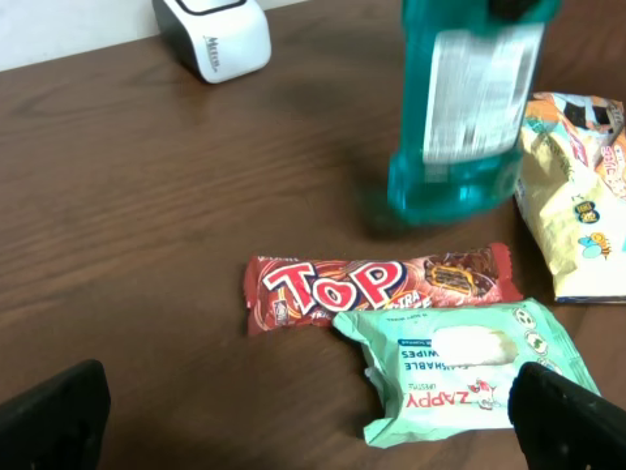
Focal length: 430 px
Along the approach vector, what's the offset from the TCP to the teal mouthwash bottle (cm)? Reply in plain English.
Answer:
In the pointing direction, the distance still to close between the jaws and the teal mouthwash bottle is 13.5 centimetres.
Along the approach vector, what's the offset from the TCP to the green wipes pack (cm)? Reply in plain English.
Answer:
In the pointing direction, the distance still to close between the jaws and the green wipes pack is 9.2 centimetres.
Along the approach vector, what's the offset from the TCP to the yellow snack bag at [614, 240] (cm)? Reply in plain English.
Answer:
In the pointing direction, the distance still to close between the jaws and the yellow snack bag is 14.9 centimetres.
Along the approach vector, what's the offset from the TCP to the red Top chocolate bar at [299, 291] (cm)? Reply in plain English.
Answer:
In the pointing direction, the distance still to close between the jaws and the red Top chocolate bar is 14.5 centimetres.
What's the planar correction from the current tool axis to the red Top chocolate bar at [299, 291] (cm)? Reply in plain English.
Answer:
To center the red Top chocolate bar at [299, 291] on the tool axis, the gripper moves 0.4 centimetres left and 7.1 centimetres down.
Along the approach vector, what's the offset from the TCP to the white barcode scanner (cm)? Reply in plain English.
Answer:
In the pointing direction, the distance still to close between the jaws and the white barcode scanner is 38.7 centimetres.
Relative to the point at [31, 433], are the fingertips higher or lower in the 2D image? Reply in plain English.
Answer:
The fingertips are higher in the 2D image.
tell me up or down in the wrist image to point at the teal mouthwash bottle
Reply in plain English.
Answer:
Seen from the hand camera, aiming at the teal mouthwash bottle calls for a shift up.
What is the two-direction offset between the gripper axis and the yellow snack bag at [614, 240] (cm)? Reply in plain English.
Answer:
The sideways and vertical offset from the gripper's axis to the yellow snack bag at [614, 240] is 18.1 centimetres right and 3.8 centimetres down.
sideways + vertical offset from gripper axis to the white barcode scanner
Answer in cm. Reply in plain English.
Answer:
Lining up the fingers on the white barcode scanner means moving them 8.9 centimetres left and 7.1 centimetres up.
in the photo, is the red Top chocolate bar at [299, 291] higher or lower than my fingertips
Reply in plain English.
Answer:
In the photo, the red Top chocolate bar at [299, 291] appears higher than the fingertips.
